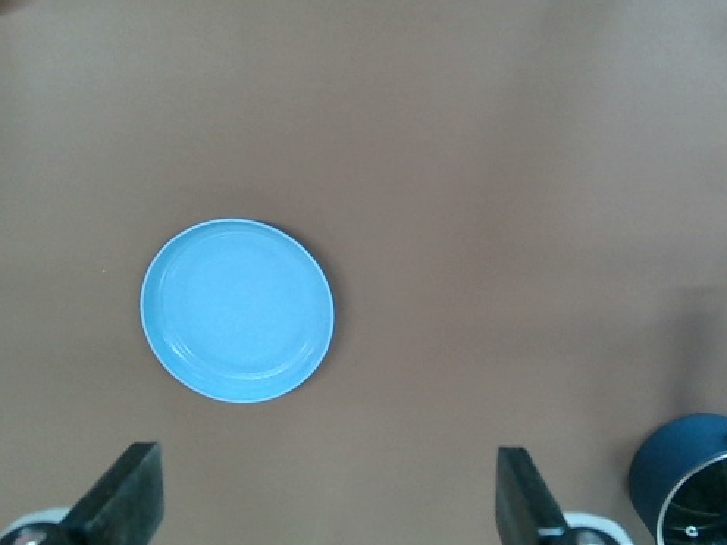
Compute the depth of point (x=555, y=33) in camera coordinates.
53.5 cm
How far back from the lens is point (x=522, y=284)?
59.8 cm
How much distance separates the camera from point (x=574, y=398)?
63.0 cm
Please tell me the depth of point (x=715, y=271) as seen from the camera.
59.1 cm
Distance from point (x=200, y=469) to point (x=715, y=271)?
60.8 cm
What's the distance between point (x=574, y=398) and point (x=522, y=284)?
14.8 cm
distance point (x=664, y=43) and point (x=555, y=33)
10.7 cm
